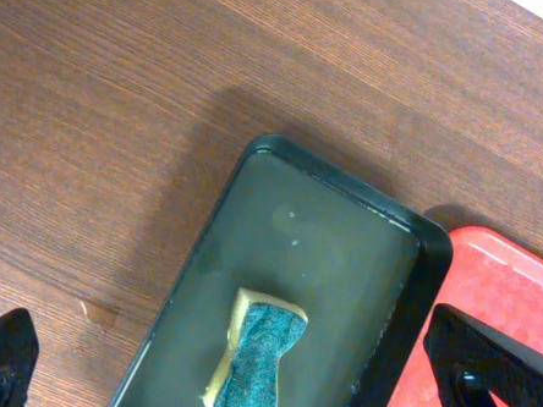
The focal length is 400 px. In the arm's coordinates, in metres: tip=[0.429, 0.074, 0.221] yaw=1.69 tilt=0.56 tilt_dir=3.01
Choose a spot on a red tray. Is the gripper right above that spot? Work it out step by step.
Red tray: pixel (504, 285)
Where the gripper would land: (192, 255)
Gap right in the image ≈ 0.285 m
Gap up in the image ≈ -0.032 m
Image right, in the arm's axes = (cos(yaw), sin(yaw)) = (cos(1.69), sin(1.69)) = (-0.119, 0.993)
Image up, in the arm's axes = (-sin(yaw), cos(yaw)) = (-0.993, -0.119)
Move = gap right × image right + gap up × image up = 0.285 × (-0.119, 0.993) + (-0.032) × (-0.993, -0.119) = (-0.002, 0.287) m
Target = tip + move = (0.429, 0.074) + (-0.002, 0.287) = (0.427, 0.361) m
Length of the move = √((-0.002)² + 0.287²) = 0.287 m
Lined up (within 0.02 m)? 0.287 ≥ 0.02, so no
